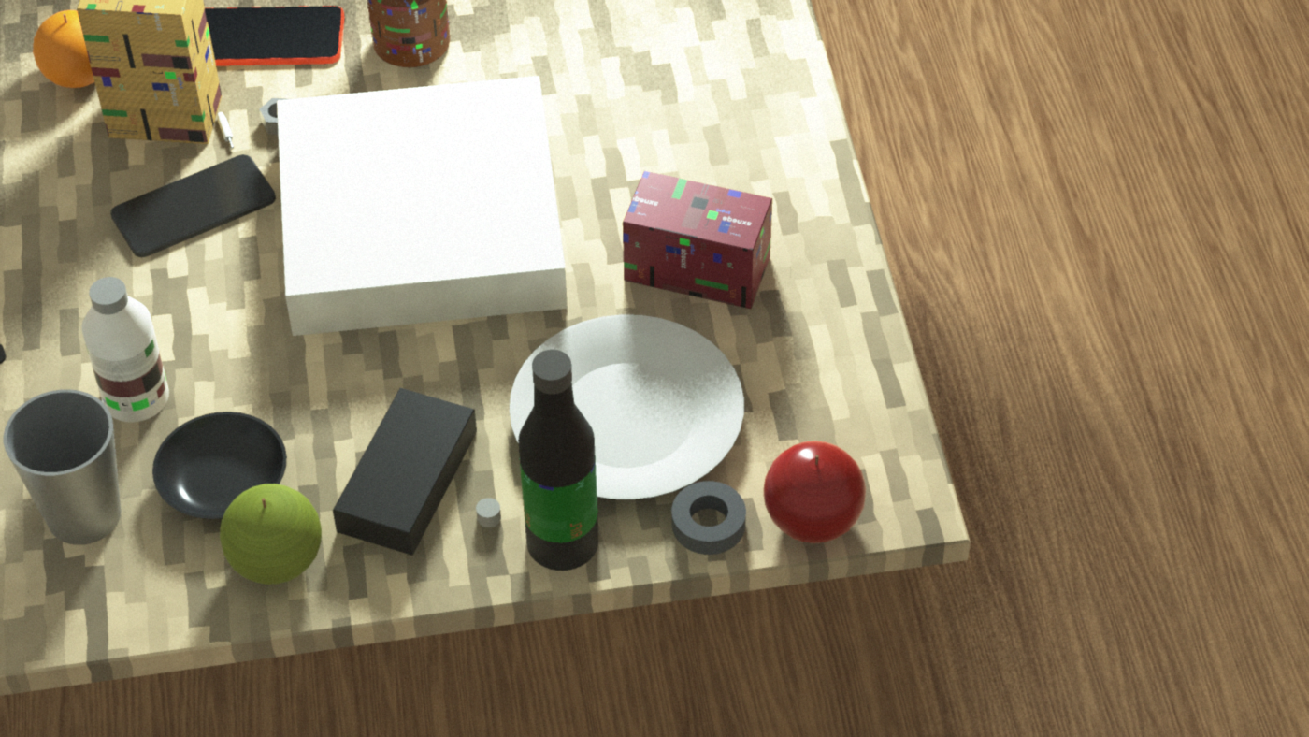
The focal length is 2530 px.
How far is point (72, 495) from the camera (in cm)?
202.5
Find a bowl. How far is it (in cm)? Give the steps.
Pixel: (217, 462)
Opposite edges: (161, 495), (273, 428)
Size in the image = √((273 - 161)² + (495 - 428)²) = 131 px
True size ≈ 11.0 cm
Depth = focal length × true size / size in the image = 2530 × 11.0 / 131 = 212.4 cm
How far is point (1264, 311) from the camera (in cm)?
305.9
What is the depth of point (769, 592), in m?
2.807
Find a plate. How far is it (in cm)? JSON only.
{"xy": [644, 401], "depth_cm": 217.8}
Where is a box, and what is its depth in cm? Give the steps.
Pixel: (405, 471)
Opposite edges: (366, 450), (445, 491)
Size in the image = √((445 - 366)² + (491 - 450)²) = 89 px
True size ≈ 7.6 cm
Depth = focal length × true size / size in the image = 2530 × 7.6 / 89 = 216.0 cm
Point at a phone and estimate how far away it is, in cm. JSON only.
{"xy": [276, 35], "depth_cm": 246.2}
